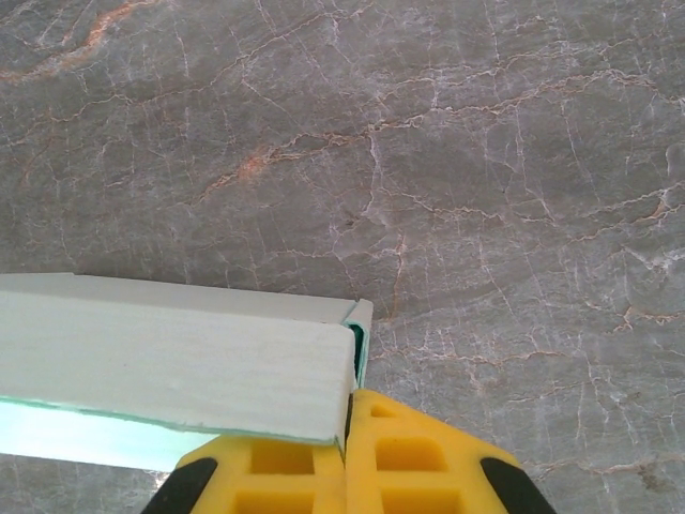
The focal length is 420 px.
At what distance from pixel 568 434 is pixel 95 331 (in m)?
0.20

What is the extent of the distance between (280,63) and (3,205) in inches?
6.56

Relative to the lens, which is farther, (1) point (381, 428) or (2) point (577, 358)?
(2) point (577, 358)

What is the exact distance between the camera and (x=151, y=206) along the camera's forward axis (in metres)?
0.21

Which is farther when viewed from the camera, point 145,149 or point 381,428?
point 145,149

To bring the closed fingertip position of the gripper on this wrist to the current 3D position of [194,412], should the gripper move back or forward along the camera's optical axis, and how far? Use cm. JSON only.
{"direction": "back", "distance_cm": 2.0}

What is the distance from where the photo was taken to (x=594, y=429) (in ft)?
0.63

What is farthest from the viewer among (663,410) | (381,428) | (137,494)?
(137,494)

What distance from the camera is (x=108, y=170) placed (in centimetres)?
21.8

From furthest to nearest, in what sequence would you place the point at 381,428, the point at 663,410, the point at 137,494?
1. the point at 137,494
2. the point at 663,410
3. the point at 381,428

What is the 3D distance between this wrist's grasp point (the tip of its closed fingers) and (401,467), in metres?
0.02

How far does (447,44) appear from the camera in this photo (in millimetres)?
205

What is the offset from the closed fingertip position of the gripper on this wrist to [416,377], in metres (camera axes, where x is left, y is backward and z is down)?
(-0.033, -0.107, 0.024)

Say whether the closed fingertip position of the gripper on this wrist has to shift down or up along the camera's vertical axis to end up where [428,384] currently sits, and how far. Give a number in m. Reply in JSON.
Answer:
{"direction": "down", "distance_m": 0.028}

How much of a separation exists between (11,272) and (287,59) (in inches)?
7.24

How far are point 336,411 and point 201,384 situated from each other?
2.6 centimetres

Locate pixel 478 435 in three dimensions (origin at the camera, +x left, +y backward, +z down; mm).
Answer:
(-62, -196, 86)

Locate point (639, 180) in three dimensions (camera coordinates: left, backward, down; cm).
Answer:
(-13.7, -19.4, -3.4)

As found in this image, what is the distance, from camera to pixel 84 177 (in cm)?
21.9

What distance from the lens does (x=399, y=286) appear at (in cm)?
20.2

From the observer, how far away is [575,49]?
0.20 meters

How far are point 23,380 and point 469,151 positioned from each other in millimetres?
187

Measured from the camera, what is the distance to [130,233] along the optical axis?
0.706ft

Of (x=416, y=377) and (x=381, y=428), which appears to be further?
(x=416, y=377)

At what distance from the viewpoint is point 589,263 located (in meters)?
0.20

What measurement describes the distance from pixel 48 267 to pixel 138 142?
0.08 metres

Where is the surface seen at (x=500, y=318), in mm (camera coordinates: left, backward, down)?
(-73, -198, 31)
